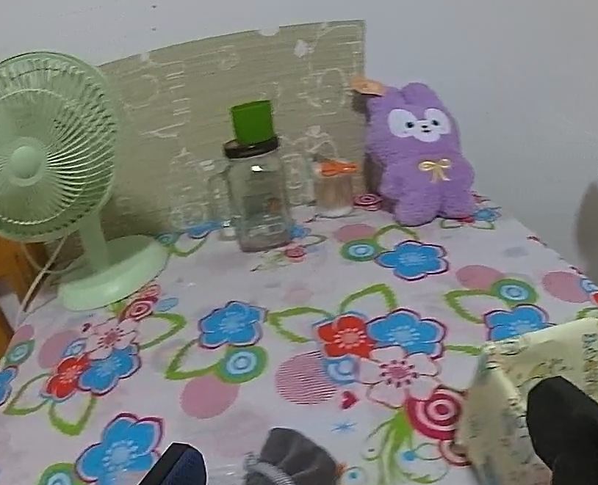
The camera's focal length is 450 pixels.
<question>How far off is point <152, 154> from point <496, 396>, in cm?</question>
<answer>roughly 59.8 cm</answer>
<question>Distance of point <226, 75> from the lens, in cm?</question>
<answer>roughly 62.8 cm</answer>
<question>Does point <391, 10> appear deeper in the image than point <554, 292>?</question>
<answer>yes</answer>
